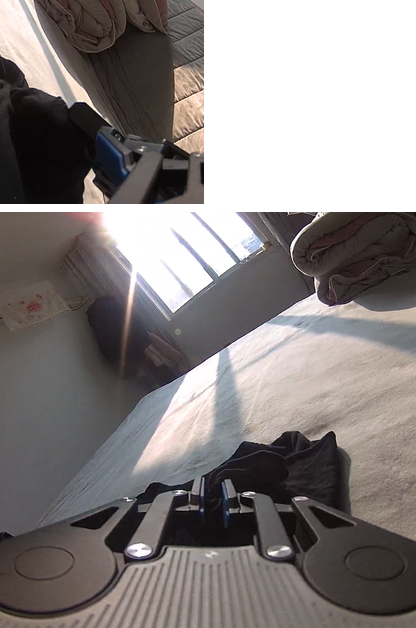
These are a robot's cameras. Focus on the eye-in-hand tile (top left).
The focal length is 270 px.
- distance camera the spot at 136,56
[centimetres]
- 114.3 centimetres
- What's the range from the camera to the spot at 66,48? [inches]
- 33.0 inches
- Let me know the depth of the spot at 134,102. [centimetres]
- 102.5 centimetres
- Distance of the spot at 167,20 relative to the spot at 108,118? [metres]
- 0.647 metres
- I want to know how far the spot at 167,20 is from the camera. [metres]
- 1.187 metres
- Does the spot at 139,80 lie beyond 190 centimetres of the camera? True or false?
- false
